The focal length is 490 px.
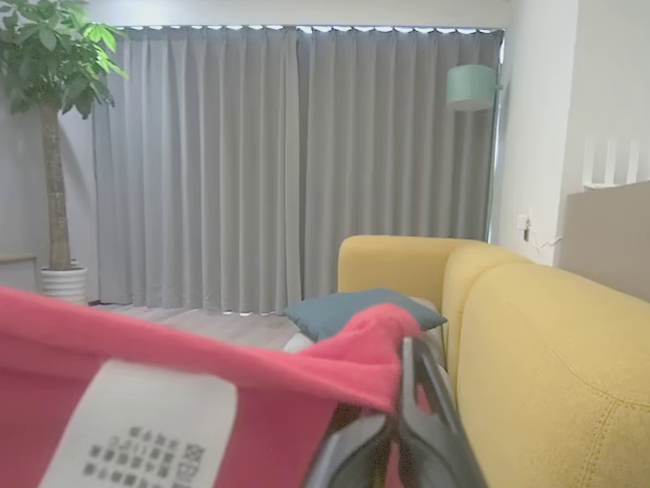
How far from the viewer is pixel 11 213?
11.017 feet

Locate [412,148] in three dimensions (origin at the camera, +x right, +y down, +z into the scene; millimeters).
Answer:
(639, -691, 3662)

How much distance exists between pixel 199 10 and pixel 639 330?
4.050 meters

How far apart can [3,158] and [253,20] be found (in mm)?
1884

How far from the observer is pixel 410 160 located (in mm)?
3670

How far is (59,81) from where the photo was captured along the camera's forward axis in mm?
3278

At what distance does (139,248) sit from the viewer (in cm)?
414.6

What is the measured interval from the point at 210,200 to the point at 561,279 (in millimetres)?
3356

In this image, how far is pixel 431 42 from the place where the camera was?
360.6 cm

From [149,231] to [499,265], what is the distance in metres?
3.267

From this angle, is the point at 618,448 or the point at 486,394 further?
the point at 486,394

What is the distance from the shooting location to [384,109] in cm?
369.1

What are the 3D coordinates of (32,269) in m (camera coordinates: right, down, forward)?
(-1.687, 0.164, 3.065)

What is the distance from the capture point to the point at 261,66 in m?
3.854

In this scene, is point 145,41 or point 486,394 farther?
point 145,41

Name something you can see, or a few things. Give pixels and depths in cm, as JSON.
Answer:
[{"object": "teal cushion", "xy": [330, 309], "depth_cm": 178.0}]

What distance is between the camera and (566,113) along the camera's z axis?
5.249 ft

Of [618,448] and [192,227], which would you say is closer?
[618,448]
